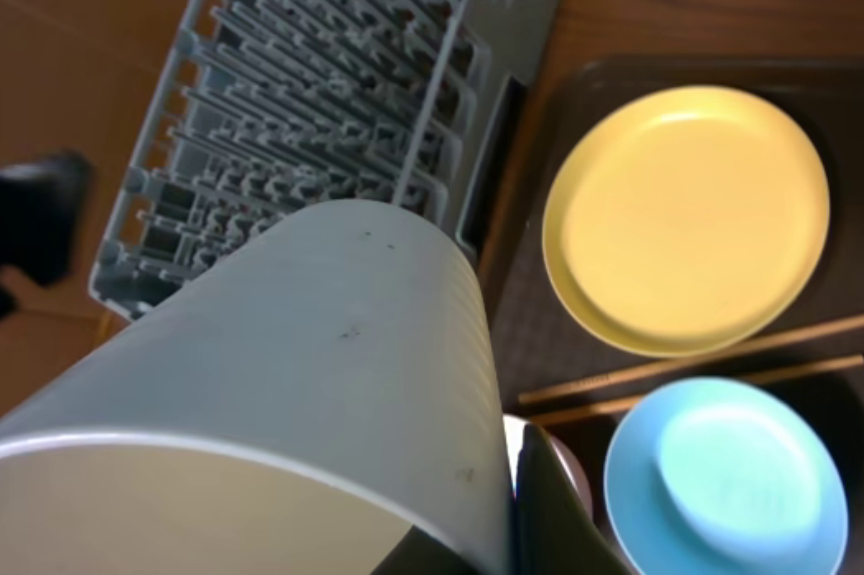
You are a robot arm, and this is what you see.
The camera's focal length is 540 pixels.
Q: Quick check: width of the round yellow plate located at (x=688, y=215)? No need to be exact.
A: 18 cm
